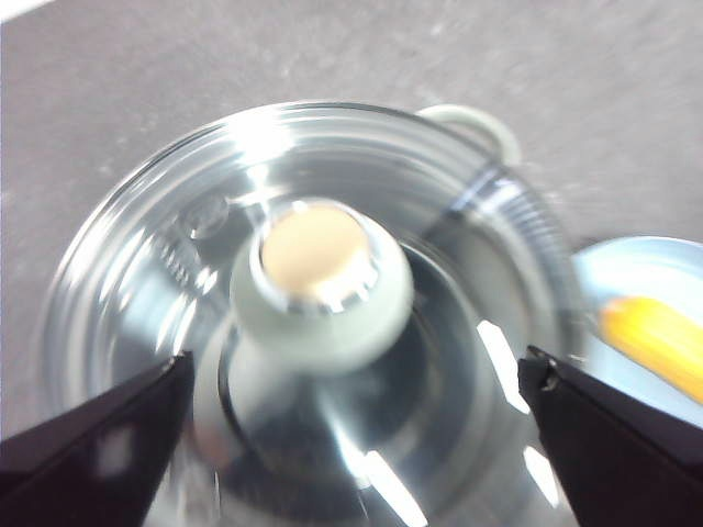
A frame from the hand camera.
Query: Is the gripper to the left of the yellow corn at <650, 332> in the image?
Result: yes
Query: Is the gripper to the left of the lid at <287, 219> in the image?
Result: no
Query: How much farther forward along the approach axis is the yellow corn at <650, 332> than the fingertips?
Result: 0.181m
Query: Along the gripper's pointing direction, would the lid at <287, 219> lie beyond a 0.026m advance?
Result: yes
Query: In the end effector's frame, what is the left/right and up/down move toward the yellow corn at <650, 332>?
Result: 0.193m right, 0.087m down
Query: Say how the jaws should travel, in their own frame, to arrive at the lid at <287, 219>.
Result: 0.027m left, 0.023m up, 0.064m forward
